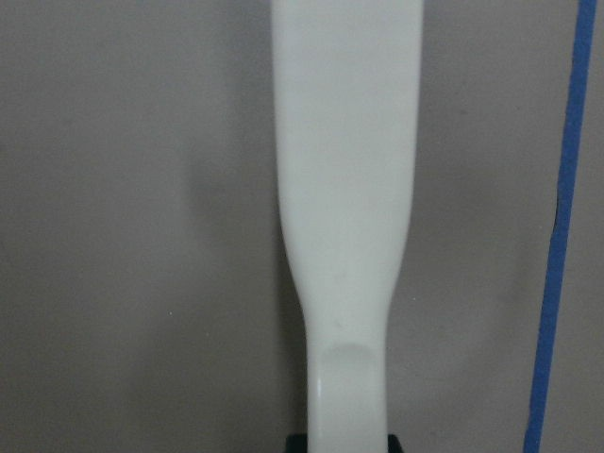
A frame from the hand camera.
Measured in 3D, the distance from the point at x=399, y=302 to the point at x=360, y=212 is 146 mm.
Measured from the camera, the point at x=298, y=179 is 131 mm away.
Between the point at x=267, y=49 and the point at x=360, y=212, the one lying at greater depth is the point at x=267, y=49.
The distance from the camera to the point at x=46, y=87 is 250 mm.
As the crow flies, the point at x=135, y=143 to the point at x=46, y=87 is 59 mm.
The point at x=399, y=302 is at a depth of 262 mm.
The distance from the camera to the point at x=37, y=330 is 268 mm.
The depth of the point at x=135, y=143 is 253 mm.
